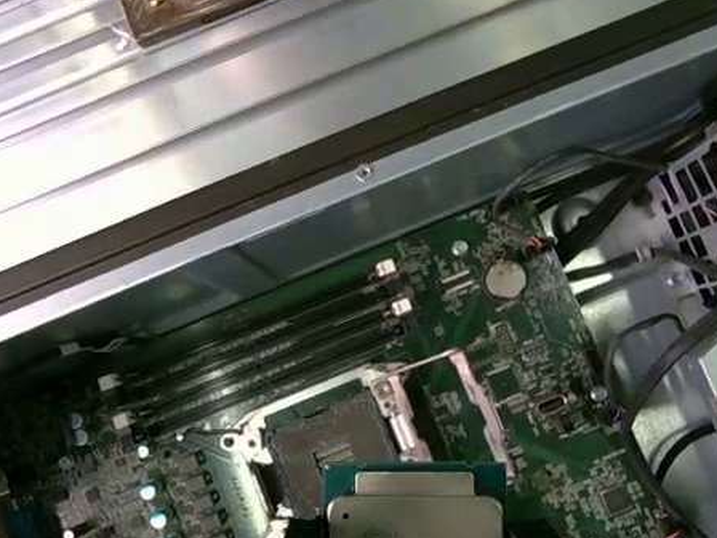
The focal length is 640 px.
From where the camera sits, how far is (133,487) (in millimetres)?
320

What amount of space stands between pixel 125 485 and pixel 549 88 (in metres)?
0.28

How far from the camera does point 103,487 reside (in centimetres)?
32.1

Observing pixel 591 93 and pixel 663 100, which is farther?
pixel 663 100

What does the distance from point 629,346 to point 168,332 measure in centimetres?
24.2

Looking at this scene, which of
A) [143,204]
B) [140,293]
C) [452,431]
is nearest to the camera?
[140,293]

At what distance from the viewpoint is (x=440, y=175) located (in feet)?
0.80

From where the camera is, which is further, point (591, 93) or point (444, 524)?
point (591, 93)

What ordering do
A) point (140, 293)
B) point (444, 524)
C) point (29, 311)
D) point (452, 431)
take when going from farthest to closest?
point (452, 431) > point (140, 293) > point (29, 311) > point (444, 524)

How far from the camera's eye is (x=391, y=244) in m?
0.33

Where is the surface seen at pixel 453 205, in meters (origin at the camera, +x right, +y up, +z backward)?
(0.046, 0.030, -0.308)

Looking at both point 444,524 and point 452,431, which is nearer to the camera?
point 444,524

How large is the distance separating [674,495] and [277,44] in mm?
330

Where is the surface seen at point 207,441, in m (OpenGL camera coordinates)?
(-0.077, -0.088, -0.320)

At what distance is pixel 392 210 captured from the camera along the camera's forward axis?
27.2cm

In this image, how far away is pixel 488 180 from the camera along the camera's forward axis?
283 millimetres

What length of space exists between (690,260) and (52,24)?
383mm

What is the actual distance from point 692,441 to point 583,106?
209mm

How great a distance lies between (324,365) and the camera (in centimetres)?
32.1

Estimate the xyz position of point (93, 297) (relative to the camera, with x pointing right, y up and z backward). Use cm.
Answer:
(-7.5, -0.8, -18.0)

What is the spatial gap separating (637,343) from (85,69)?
1.143 feet

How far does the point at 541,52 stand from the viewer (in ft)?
0.60

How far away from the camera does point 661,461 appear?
1.025ft
